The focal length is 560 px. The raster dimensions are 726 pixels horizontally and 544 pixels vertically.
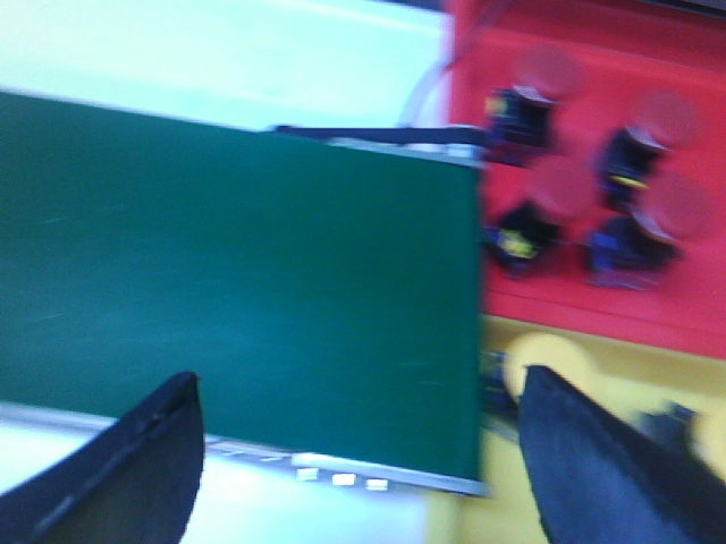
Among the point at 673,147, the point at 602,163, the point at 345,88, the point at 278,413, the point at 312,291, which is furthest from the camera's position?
the point at 345,88

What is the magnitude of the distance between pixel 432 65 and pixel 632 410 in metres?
0.264

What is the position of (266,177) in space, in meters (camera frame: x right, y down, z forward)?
(-0.045, -0.040, 0.270)

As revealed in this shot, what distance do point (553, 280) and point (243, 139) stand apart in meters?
0.201

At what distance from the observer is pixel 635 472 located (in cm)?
7.5

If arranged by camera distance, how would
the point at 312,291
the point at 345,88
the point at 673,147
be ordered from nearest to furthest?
1. the point at 312,291
2. the point at 673,147
3. the point at 345,88

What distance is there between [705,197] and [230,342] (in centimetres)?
24.3

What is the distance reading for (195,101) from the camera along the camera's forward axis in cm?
36.9

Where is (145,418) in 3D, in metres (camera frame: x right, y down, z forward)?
(-0.035, 0.026, 0.092)

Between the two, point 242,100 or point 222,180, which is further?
point 242,100

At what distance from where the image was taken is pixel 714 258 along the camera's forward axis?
0.367 meters

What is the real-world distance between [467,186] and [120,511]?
0.233m

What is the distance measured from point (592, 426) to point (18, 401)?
0.216 metres

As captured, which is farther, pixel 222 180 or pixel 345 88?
pixel 345 88

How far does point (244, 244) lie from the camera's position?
0.255m

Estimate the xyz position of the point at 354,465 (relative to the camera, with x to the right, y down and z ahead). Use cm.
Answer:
(-0.2, 8.2, 22.3)

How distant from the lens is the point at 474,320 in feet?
0.835

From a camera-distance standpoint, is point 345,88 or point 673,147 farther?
point 345,88

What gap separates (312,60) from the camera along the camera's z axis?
0.395 metres

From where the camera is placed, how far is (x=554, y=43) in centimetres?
42.1

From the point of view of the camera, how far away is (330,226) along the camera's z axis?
264mm

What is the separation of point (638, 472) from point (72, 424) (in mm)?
212

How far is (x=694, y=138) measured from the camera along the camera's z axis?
30.4 centimetres
